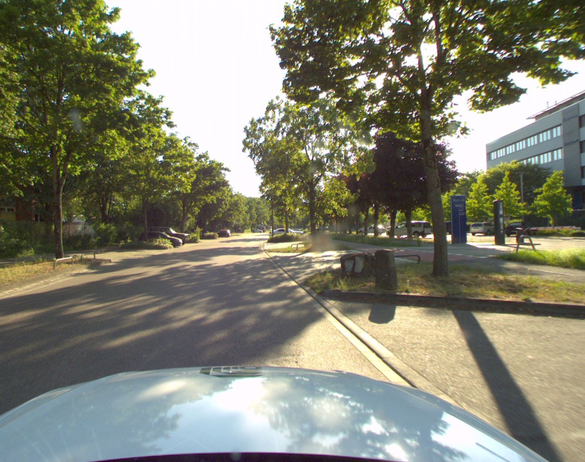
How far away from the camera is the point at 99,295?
8.18 meters

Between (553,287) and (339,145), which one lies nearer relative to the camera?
(553,287)

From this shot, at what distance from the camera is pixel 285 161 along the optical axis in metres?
21.7

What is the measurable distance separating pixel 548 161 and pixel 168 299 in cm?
7877

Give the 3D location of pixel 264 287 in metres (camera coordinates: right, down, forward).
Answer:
(-0.76, 1.37, 9.43)

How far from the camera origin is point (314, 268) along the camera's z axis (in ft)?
44.5

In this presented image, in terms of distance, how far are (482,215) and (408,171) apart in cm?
2691

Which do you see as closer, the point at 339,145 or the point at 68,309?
the point at 68,309

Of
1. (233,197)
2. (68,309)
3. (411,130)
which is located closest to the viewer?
(68,309)

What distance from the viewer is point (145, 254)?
22982 millimetres

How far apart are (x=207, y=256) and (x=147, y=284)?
390 inches

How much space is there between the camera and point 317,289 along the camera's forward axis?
8.97 metres

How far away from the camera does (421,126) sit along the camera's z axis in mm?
9999

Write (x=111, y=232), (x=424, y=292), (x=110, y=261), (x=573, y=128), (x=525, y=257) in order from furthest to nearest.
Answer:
(x=573, y=128)
(x=111, y=232)
(x=110, y=261)
(x=525, y=257)
(x=424, y=292)

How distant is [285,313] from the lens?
6.75m

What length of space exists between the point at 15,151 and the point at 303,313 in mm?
16425

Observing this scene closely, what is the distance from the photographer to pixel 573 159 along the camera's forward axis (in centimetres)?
6530

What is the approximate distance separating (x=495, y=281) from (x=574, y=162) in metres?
68.2

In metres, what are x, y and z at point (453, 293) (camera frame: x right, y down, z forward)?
(2.81, 1.11, 7.53)

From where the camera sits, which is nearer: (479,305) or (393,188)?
(479,305)

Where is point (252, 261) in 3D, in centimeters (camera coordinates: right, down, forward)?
(-187, 135, 1674)

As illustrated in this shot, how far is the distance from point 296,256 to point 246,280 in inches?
322

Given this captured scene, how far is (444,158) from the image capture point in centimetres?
3279
